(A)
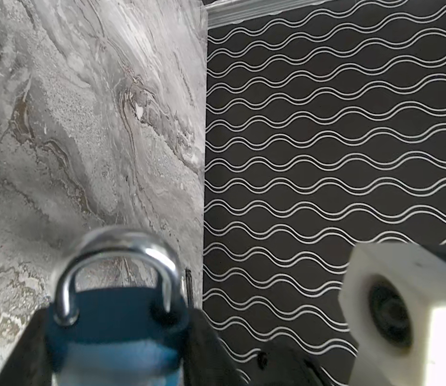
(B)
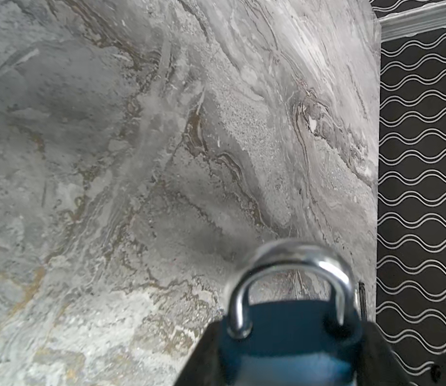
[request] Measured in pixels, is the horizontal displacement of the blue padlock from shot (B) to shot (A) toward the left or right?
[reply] left
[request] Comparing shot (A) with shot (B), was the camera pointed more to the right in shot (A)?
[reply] yes
